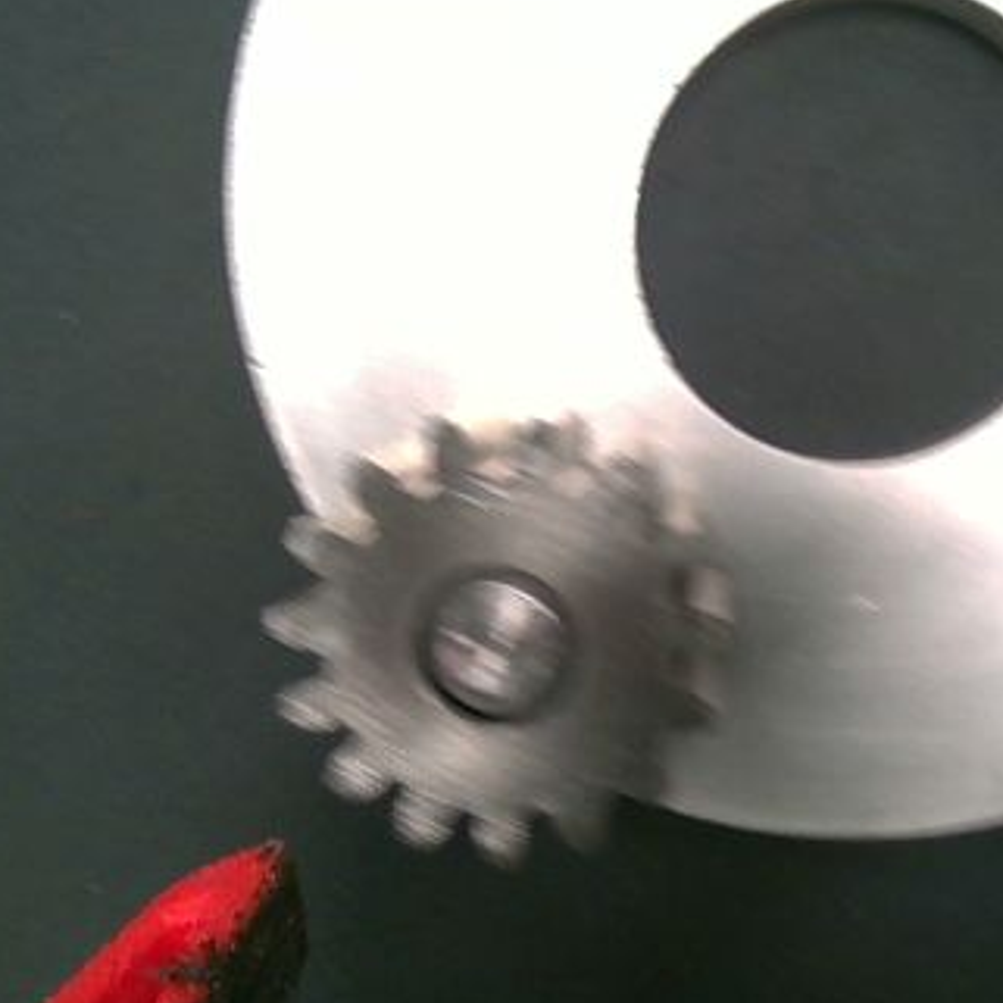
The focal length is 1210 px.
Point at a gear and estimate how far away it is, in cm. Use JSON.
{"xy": [517, 617], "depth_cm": 11.3}
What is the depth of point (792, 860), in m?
0.147
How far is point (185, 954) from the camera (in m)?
0.082
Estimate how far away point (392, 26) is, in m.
0.129
